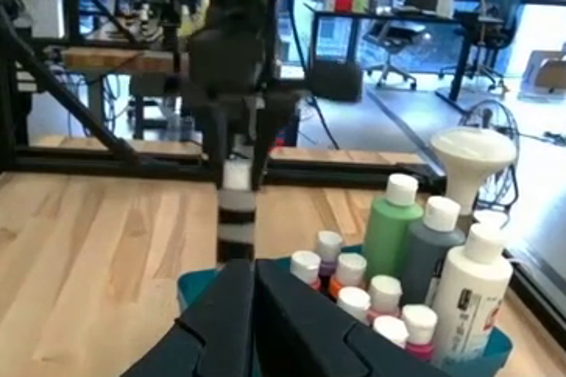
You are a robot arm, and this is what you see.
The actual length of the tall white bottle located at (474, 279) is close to 11.5 centimeters.
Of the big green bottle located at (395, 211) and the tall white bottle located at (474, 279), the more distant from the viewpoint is the big green bottle.
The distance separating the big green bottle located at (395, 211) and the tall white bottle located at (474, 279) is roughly 10.5 centimeters.
